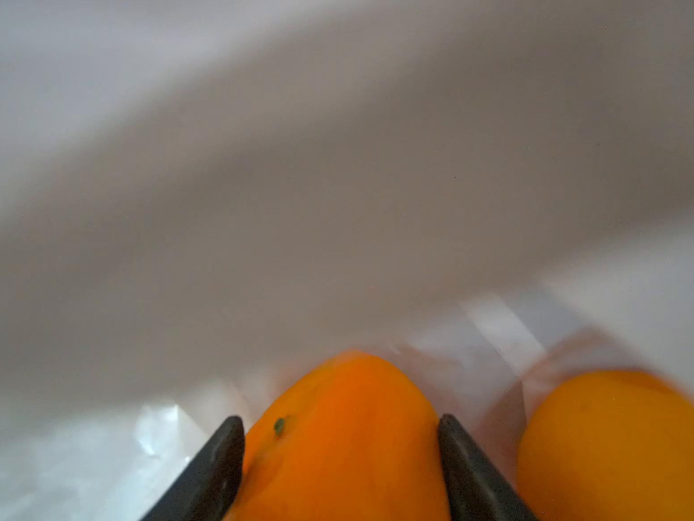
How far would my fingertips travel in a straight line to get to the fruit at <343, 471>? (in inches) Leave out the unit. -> 0.7
